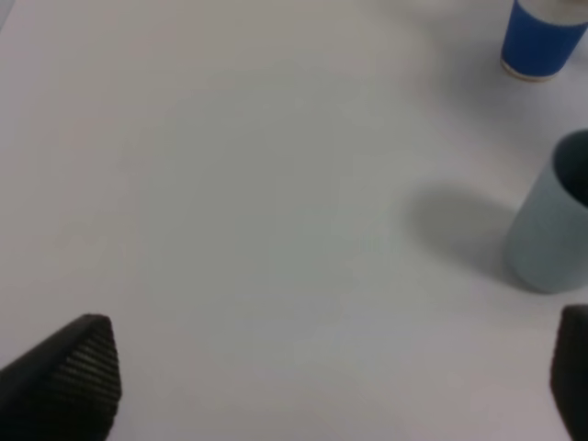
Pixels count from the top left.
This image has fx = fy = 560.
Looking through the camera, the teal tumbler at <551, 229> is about 342 mm away.
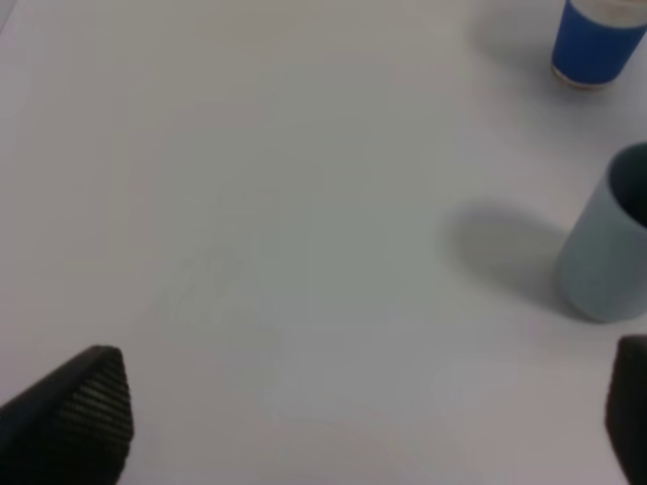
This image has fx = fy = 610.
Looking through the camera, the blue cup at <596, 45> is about 465 mm away.
